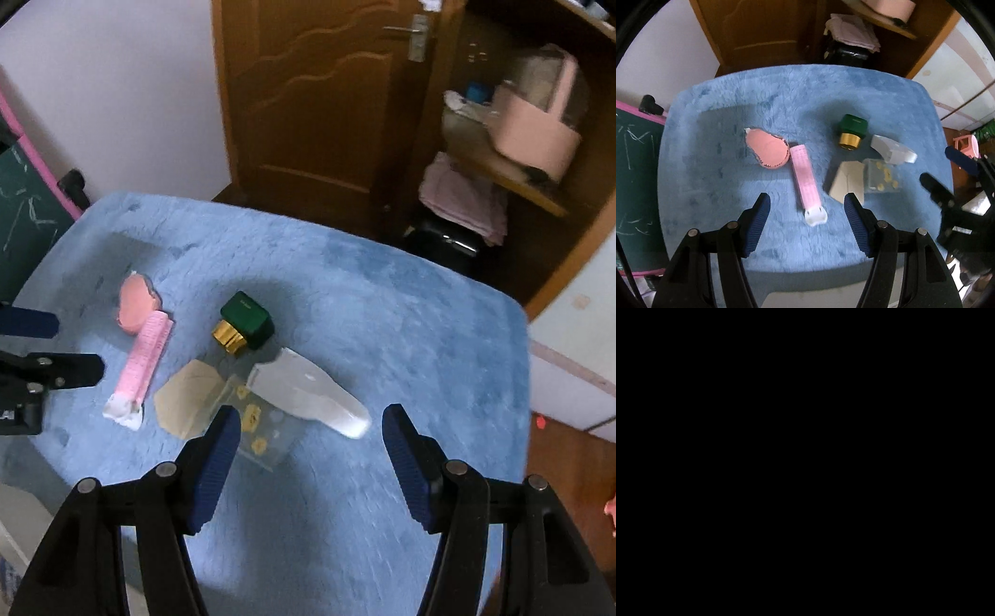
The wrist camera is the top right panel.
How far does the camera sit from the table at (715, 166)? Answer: 19.7 centimetres.
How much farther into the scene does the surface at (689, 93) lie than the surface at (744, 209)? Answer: 3.7 centimetres.
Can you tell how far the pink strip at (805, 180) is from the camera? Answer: 17.9 centimetres.
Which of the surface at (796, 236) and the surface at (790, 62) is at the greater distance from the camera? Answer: The surface at (790, 62).
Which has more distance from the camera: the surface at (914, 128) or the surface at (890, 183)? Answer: The surface at (914, 128).
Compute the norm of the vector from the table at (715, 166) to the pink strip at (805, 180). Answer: 14.3 centimetres.
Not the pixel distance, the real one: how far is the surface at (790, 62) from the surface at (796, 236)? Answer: 125.6 centimetres.
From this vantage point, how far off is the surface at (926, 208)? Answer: 19.3 centimetres.
